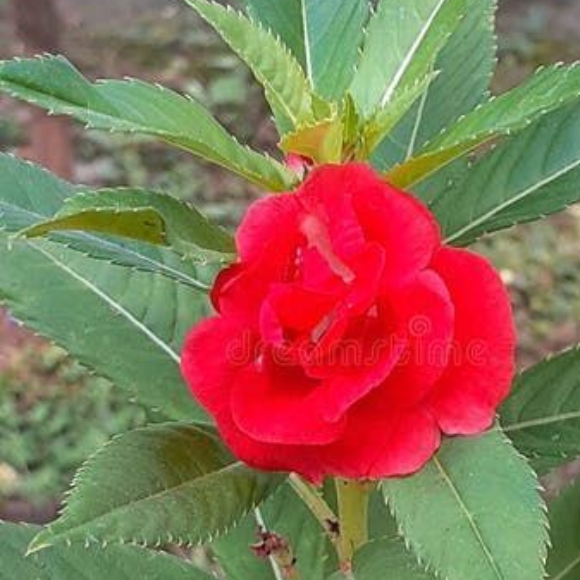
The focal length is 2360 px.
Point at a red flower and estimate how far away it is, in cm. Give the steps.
Location: (350, 333)
Opposite edges: (181, 364), (508, 305)
Size in the image = √((508 - 181)² + (364 - 305)²) = 332 px
Actual size ≈ 4.0 cm
Distance = focal length · actual size / size in the image = 2360 · 4.0 / 332 = 28.4 cm
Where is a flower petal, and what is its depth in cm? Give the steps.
Location: (474, 345)
Opposite edges: (472, 434), (475, 253)
Size in the image = √((475 - 472)² + (434 - 253)²) = 181 px
Actual size ≈ 2.3 cm
Distance = focal length · actual size / size in the image = 2360 · 2.3 / 181 = 30.0 cm
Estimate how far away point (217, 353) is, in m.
0.29
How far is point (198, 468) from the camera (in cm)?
31.7
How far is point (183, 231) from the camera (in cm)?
30.5
